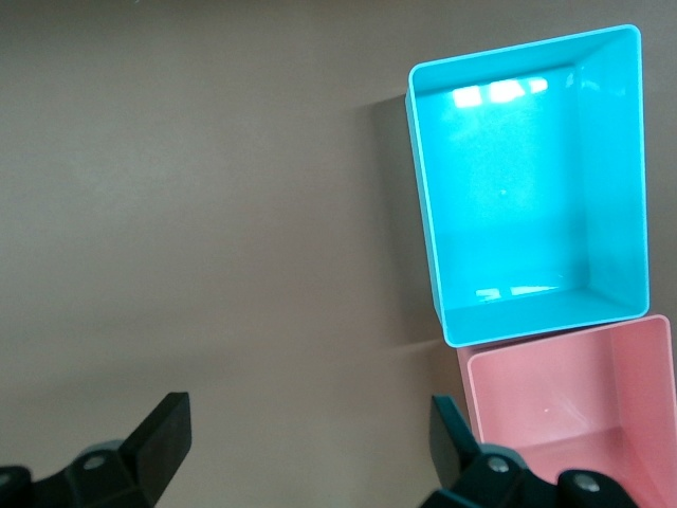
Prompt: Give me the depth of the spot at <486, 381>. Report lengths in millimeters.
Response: Close to 598 mm.

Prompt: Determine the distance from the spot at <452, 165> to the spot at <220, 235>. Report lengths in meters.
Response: Best guess: 0.33 m.

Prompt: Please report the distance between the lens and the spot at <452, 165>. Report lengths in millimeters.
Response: 542 mm or so.

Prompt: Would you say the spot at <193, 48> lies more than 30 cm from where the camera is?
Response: yes

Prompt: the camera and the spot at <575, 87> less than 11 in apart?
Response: no

